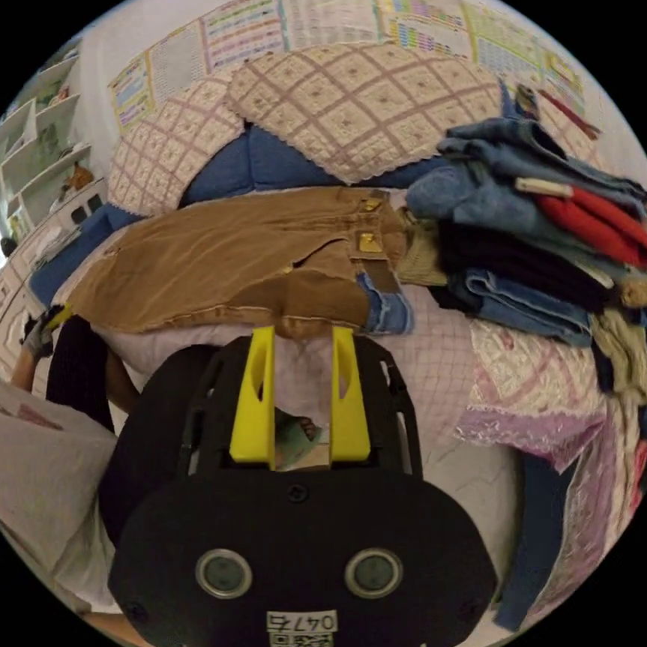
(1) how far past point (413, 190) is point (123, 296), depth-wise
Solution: I'd say 117 mm.
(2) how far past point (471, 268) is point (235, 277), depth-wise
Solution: I'd say 90 mm.
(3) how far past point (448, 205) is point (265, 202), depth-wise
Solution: I'd say 340 mm.
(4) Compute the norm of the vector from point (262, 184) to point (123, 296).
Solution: Straight line: 609 mm.
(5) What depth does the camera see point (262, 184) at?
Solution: It's roughly 678 mm from the lens.
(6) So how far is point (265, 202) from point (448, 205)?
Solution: approx 526 mm
